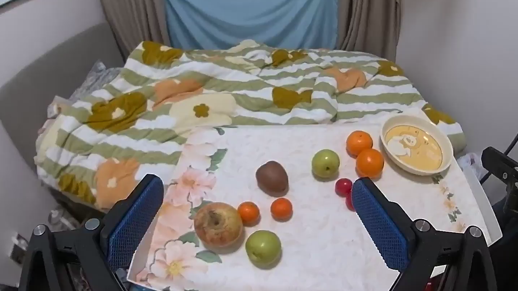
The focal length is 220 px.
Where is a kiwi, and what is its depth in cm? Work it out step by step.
Pixel: (271, 175)
Edge pixels: (258, 183), (287, 175)
Apparent span = √((287 - 258)² + (183 - 175)²) = 30 px
Real span ≈ 5.4 cm
Distance from the camera = focal length · real span / apparent span = 220 · 5.4 / 30 = 39.6 cm
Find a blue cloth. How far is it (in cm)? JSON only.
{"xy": [285, 7], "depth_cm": 150.3}
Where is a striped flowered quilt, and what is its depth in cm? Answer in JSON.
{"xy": [126, 132], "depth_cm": 84.3}
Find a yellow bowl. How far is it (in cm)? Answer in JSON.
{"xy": [414, 142], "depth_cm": 44.3}
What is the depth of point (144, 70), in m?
1.089
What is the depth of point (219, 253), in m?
0.296
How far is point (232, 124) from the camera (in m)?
0.865
